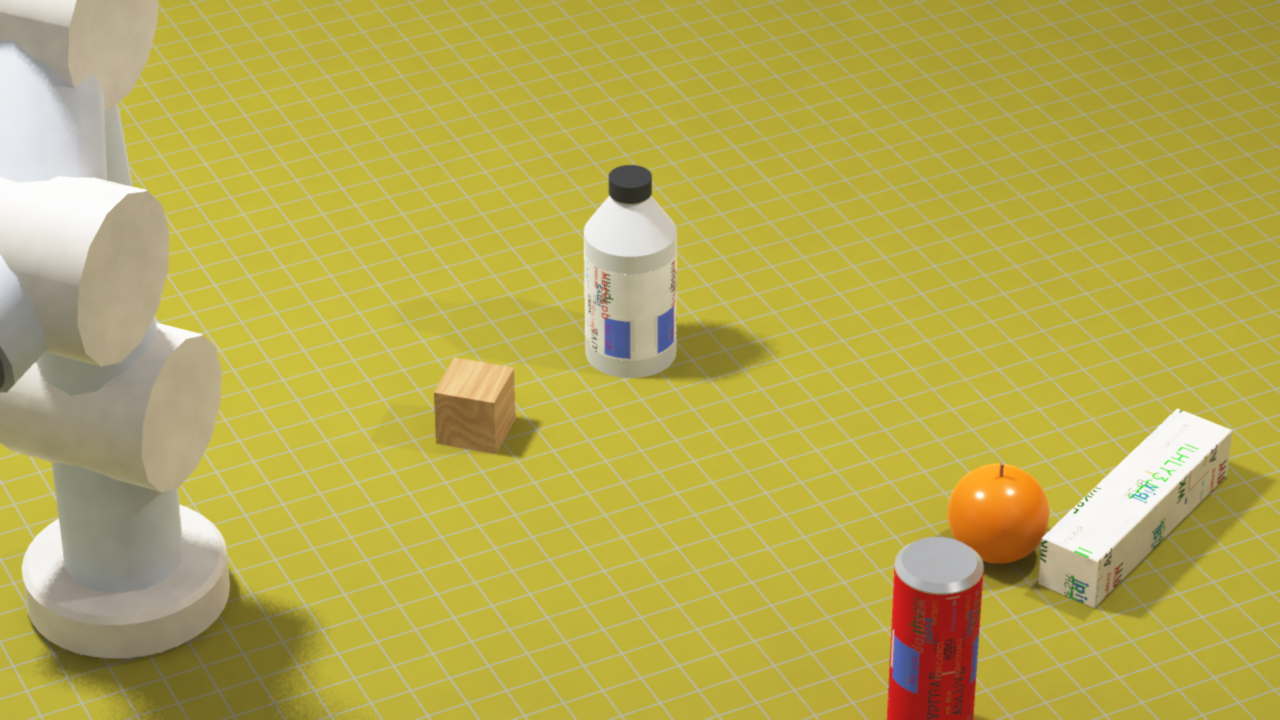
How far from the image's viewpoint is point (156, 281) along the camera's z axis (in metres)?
1.976

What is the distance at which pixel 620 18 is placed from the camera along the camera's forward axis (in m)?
2.904

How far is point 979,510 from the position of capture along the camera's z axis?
2.276m

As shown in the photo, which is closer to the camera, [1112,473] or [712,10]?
[1112,473]

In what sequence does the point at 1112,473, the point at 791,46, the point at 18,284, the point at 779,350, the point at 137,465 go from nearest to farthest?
the point at 18,284 < the point at 137,465 < the point at 1112,473 < the point at 779,350 < the point at 791,46

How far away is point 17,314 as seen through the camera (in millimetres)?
1903

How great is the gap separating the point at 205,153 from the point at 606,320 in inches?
17.11

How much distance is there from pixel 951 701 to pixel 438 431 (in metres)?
0.461

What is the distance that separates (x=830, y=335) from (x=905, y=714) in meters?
0.452

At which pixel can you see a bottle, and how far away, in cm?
(630, 279), 243.6 cm

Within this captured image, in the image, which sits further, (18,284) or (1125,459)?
(1125,459)

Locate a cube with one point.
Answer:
[474, 405]

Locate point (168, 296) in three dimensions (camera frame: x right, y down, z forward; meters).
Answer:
(-0.344, -0.046, 2.570)

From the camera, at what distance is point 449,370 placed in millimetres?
2417

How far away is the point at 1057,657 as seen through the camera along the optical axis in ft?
7.326

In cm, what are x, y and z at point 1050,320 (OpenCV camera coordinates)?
(29.6, -2.8, 254.2)

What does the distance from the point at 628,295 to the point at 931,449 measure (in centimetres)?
23.5

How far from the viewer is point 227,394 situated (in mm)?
2469

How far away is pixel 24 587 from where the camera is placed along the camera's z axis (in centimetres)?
225.3
